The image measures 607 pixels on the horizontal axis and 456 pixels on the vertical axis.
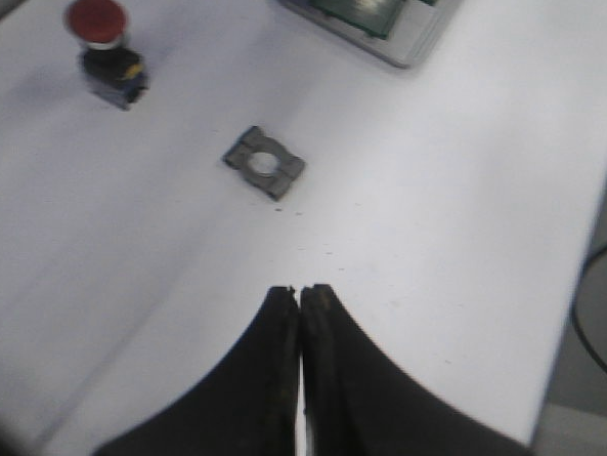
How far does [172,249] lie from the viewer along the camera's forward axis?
0.346 m

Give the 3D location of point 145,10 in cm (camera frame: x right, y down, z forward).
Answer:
(-13.7, -18.9, 43.0)

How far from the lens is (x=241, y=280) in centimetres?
34.4

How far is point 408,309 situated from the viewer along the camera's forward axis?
1.150 feet

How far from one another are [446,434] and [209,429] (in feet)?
0.095

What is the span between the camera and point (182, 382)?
311 mm

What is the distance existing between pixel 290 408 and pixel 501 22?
505 millimetres

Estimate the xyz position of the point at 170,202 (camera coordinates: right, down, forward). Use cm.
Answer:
(-9.6, -1.8, 36.0)

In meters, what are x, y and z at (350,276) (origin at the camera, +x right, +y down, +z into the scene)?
(0.033, 0.034, 0.355)

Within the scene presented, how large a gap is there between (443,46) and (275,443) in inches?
18.26

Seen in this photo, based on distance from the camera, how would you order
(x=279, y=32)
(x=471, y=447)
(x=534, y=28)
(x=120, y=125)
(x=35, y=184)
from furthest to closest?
(x=534, y=28)
(x=279, y=32)
(x=120, y=125)
(x=35, y=184)
(x=471, y=447)

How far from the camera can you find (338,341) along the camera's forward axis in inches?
3.71

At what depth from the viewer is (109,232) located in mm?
344

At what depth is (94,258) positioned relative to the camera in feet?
1.099

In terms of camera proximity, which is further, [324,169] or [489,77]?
[489,77]

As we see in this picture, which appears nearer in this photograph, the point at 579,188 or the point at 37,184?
the point at 37,184

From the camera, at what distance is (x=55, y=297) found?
321 millimetres

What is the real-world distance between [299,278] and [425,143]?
0.160 meters

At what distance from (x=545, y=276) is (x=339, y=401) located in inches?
13.56

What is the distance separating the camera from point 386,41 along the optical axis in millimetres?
453

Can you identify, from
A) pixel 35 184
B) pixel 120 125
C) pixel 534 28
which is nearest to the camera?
pixel 35 184

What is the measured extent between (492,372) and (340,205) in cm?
15.3
